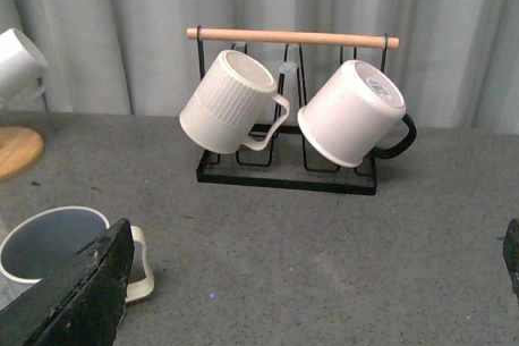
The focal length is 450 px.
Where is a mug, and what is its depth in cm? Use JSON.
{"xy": [358, 106], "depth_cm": 46.4}
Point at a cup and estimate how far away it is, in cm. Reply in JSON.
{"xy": [238, 86], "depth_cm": 48.1}
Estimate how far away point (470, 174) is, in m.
0.591
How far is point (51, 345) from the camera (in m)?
0.069
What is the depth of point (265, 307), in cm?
41.0
